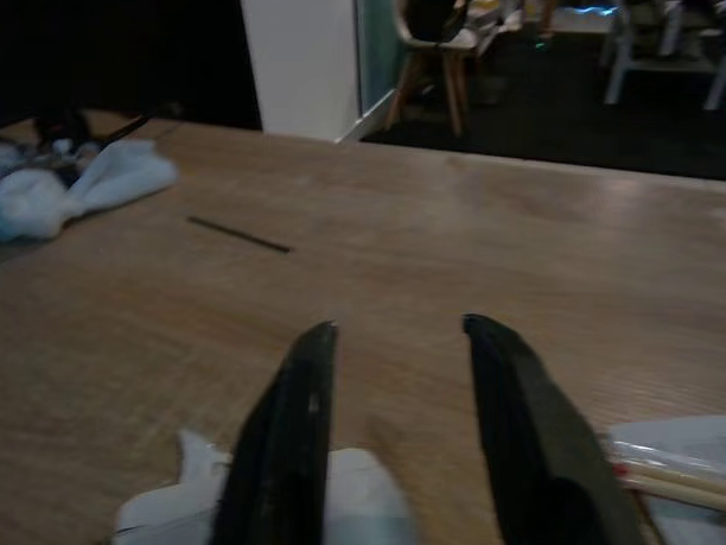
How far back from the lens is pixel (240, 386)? about 8.4 in
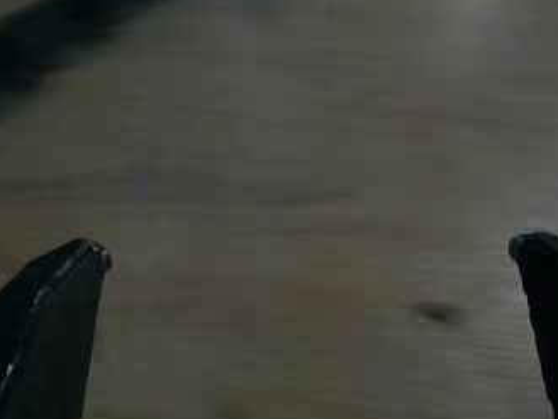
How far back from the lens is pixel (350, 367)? about 8.2 in
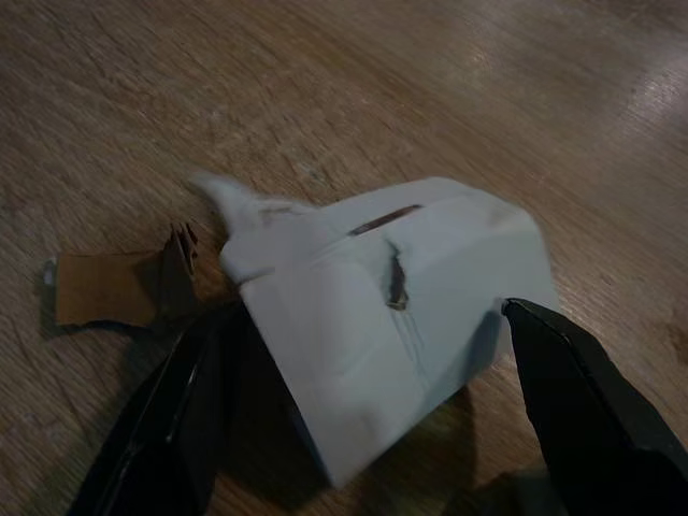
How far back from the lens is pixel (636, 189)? about 6.1 in
